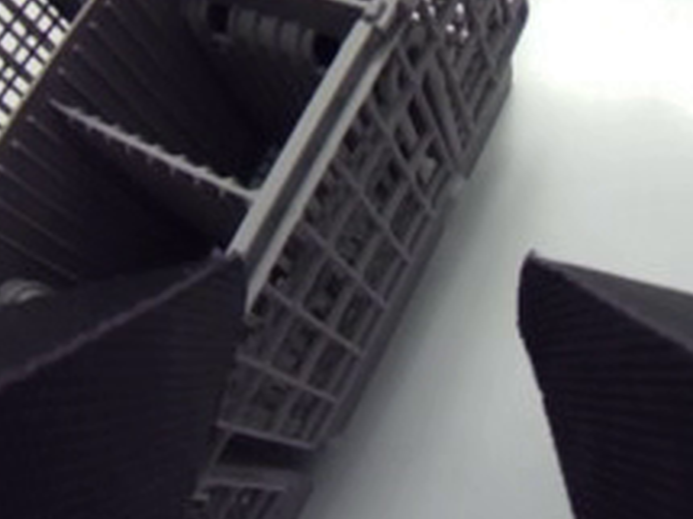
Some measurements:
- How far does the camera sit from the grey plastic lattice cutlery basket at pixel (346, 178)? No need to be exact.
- Roughly 6 inches.
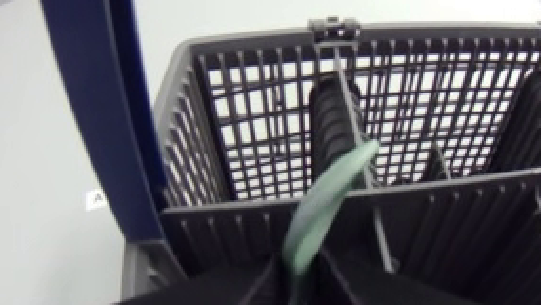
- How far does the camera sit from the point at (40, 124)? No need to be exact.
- Roughly 12 inches.
